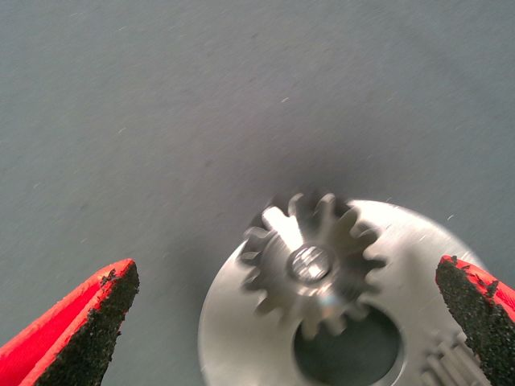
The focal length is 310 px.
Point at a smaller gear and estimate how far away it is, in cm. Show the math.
Position in the image: (304, 253)
Edges: (248, 229), (369, 292)
Apparent size = √((369 - 248)² + (292 - 229)²) = 136 px
Real size ≈ 4.6 cm
Depth = focal length · real size / apparent size = 310 · 4.6 / 136 = 10.5 cm
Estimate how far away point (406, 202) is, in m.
0.134
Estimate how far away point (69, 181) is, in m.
0.145
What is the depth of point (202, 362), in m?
0.150
